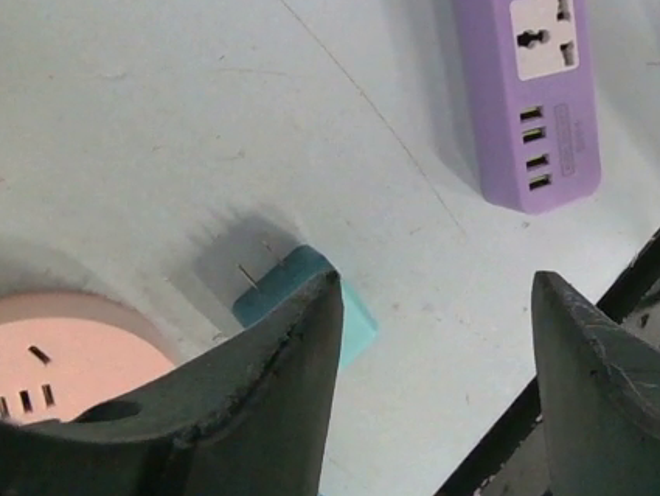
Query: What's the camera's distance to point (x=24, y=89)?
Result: around 24.2 centimetres
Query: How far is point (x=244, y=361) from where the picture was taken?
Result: around 9.7 centimetres
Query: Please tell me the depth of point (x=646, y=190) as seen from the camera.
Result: around 35.4 centimetres
